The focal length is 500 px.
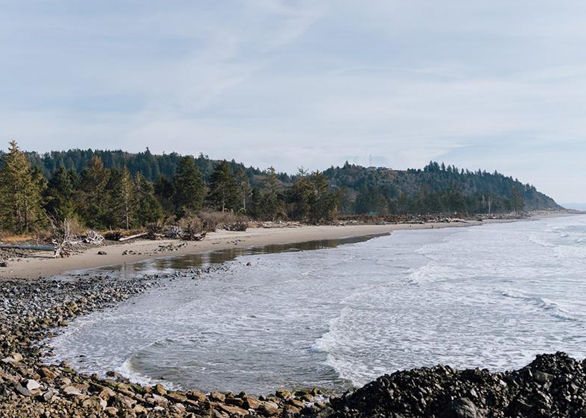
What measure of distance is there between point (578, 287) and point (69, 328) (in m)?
18.9

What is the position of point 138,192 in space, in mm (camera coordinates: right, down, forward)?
(-17447, -1823, 55245)

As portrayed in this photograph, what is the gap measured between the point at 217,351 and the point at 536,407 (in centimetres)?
685

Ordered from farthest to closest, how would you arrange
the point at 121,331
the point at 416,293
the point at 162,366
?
the point at 416,293, the point at 121,331, the point at 162,366

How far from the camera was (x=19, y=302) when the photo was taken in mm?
15524

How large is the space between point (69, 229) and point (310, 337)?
27.3 meters

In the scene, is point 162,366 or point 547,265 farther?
point 547,265

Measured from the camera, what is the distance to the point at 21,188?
129 ft

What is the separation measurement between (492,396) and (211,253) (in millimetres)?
30563

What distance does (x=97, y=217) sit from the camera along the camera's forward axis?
158ft

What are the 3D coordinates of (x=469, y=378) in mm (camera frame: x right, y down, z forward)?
(2354, 2268, 6770)

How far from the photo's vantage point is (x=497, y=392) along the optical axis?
21.2ft

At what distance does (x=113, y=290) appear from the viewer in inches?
729

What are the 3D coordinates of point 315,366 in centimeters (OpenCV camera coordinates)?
(45, 323, 1016)

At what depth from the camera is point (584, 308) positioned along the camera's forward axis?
1624 centimetres

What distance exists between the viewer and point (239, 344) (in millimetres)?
11745

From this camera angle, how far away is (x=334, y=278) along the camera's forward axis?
23444 mm

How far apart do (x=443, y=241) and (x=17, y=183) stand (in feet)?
130

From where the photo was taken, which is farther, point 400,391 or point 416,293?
point 416,293

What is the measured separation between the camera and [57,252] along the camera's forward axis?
29.6m

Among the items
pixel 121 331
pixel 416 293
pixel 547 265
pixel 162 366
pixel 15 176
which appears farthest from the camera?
pixel 15 176

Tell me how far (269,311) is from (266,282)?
6.20 m

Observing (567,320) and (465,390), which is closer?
(465,390)
